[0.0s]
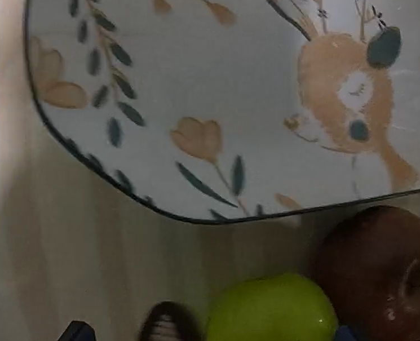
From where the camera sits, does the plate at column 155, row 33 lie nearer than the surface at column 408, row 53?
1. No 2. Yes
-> 2
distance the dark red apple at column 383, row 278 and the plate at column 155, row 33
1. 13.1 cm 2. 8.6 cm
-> 1
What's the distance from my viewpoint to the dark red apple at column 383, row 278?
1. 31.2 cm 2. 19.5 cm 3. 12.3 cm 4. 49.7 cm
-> 3
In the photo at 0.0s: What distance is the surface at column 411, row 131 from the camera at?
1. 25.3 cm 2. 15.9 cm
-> 2
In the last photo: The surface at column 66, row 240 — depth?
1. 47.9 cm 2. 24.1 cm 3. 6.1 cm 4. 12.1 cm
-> 4
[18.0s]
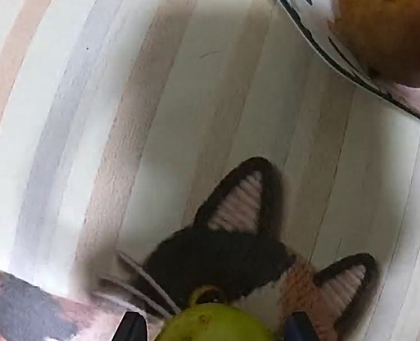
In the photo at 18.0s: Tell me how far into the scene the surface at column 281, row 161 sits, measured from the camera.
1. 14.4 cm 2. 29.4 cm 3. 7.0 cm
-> 1
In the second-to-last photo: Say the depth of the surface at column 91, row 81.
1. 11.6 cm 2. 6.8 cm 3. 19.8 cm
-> 1
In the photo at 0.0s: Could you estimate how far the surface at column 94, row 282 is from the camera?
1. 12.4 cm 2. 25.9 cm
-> 1
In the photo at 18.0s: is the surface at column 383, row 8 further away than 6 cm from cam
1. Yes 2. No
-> 1
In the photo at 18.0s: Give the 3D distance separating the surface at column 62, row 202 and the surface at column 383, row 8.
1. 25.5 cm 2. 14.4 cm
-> 2
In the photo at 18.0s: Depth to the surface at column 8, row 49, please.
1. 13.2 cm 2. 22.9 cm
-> 1
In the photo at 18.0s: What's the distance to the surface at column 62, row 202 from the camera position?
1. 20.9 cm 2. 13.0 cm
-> 2
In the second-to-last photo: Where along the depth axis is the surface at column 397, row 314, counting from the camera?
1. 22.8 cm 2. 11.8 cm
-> 2
